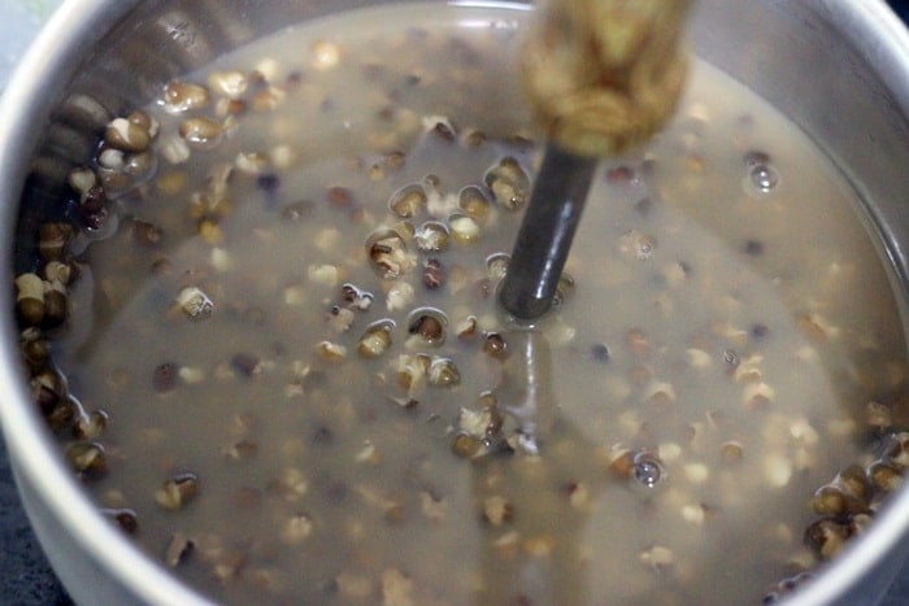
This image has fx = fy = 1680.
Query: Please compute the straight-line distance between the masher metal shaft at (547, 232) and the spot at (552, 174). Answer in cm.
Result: 2
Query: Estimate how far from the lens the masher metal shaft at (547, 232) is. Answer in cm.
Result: 31
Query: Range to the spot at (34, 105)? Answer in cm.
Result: 32
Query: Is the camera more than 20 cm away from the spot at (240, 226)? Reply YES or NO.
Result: YES
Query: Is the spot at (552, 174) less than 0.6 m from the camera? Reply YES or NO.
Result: YES
